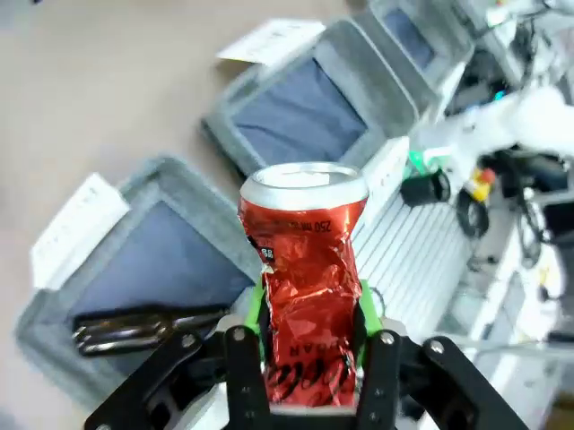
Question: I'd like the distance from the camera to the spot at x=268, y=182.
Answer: 0.125 metres

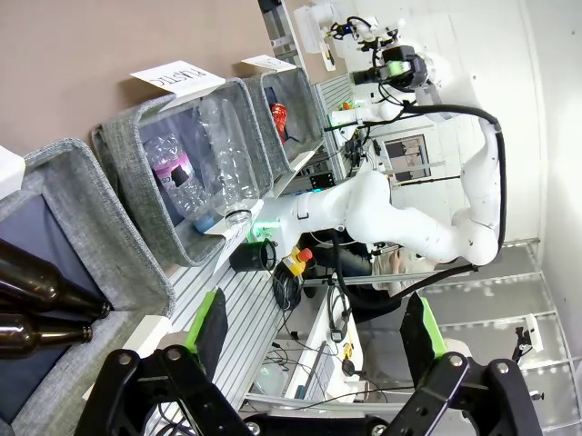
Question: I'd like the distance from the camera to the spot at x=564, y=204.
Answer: 2.368 metres

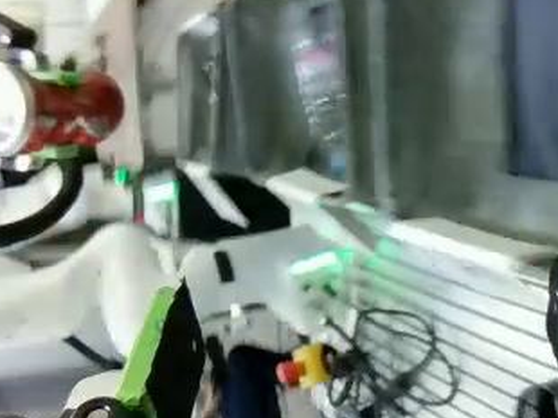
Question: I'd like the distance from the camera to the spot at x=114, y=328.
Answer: 0.963 metres

